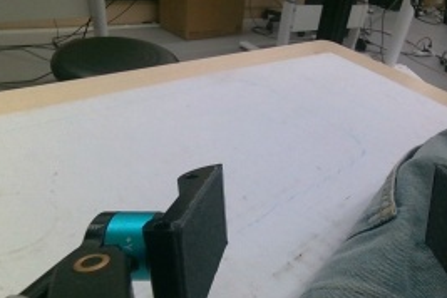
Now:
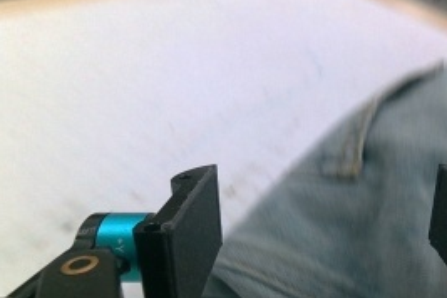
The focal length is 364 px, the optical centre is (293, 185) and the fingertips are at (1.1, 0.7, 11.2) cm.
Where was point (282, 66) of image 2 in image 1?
[331, 145]
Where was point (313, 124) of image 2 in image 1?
[363, 200]
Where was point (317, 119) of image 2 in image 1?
[365, 195]
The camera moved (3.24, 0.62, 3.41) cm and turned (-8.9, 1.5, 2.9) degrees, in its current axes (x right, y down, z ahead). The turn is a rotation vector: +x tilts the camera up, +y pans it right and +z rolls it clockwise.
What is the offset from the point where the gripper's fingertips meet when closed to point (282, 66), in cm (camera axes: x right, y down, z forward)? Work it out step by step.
Match in image 1: (331, 145)
Lens distortion: small
Without the rotation = (331, 145) rotated by (8.9, -1.5, -2.9) degrees = (319, 85)
Parallax in x = 319 - 282 = 37 px
Pixels from centre = 319 - 293 = 26 px
Depth = (focal length * move right - pixels from centre * move ahead) / parallax = (364 * 3.24 - 26 * 3.41) / 37 = (1179.36 - 88.66) / 37 = 1090.7 / 37 = 29.5 cm
Right of the camera = (x - centre x) * depth / focal length = (282 - 293) * 29.5 / 364 = -0.9 cm
Down from the camera = (y - centre y) * depth / focal length = (66 - 185) * 29.5 / 364 = -9.6 cm
Offset = (right, down, depth) - fingertips = (-0.9, -9.6, 29.5) - (1.1, 0.7, 11.2) = (-2.0, -10.3, 18.3) cm
If I closed now, would that point be between the fingertips? no
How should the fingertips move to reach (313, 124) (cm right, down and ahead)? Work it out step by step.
Match in image 1: (363, 200)
Lens distortion: small
Without the rotation = (363, 200) rotated by (8.9, -1.5, -2.9) degrees = (353, 140)
Parallax in x = 353 - 313 = 40 px
Pixels from centre = 353 - 293 = 60 px
Depth = (focal length * move right - pixels from centre * move ahead) / parallax = (364 * 3.24 - 60 * 3.41) / 40 = (1179.36 - 204.6) / 40 = 974.76 / 40 = 24.4 cm
Right of the camera = (x - centre x) * depth / focal length = (313 - 293) * 24.4 / 364 = 1.3 cm
Down from the camera = (y - centre y) * depth / focal length = (124 - 185) * 24.4 / 364 = -4.1 cm
Offset = (right, down, depth) - fingertips = (1.3, -4.1, 24.4) - (1.1, 0.7, 11.2) = (0.2, -4.8, 13.2) cm
If I closed now, would that point be between the fingertips? no
